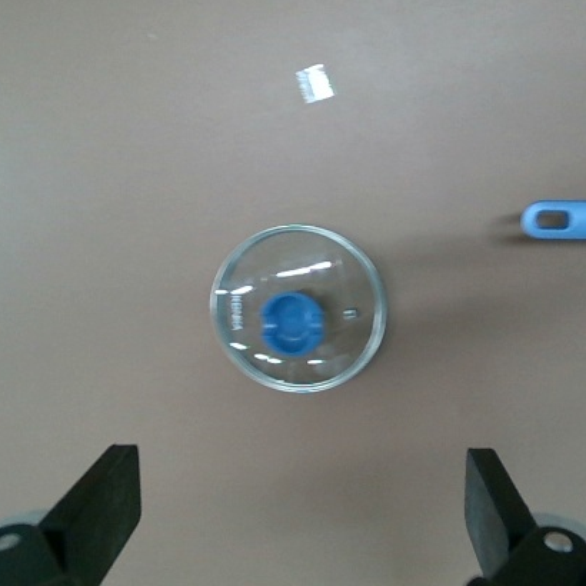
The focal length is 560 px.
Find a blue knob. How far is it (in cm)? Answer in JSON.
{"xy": [293, 315], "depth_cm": 50.9}
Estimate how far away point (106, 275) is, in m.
0.558
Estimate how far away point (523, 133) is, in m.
0.502
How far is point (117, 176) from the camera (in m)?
0.537
